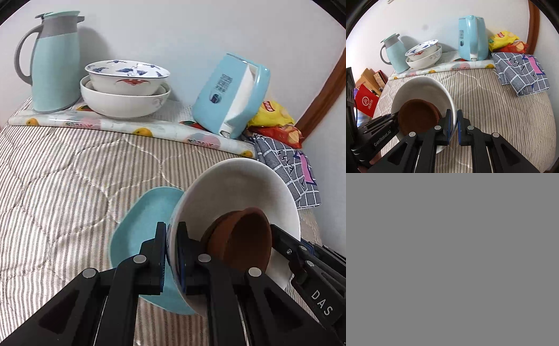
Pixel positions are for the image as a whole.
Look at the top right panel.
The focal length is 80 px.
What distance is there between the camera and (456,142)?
7.31 inches

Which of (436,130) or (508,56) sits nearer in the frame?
(436,130)

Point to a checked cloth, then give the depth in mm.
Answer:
(521, 72), 231 mm

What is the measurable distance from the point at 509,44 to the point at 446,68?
333 millimetres

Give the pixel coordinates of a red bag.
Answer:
(366,101)

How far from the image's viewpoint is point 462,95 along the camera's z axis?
0.269m

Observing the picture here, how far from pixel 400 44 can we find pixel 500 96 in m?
0.545

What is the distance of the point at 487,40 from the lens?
30.1 centimetres

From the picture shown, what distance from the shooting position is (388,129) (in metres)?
0.068

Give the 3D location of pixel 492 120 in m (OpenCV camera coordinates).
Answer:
(0.110, 0.084, 0.204)

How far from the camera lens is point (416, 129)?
115mm

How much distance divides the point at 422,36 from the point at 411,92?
0.416 meters

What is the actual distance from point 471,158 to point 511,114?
17.2 centimetres

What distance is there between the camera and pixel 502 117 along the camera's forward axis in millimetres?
201

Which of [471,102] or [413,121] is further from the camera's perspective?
[471,102]

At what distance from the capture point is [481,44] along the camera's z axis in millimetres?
284

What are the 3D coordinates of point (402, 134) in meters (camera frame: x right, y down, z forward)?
(-0.084, 0.073, 0.101)

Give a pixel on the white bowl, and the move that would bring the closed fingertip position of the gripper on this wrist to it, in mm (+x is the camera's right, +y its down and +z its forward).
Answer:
(425, 90), offset (-52, -36, 14)

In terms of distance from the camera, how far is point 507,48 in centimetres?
29.6
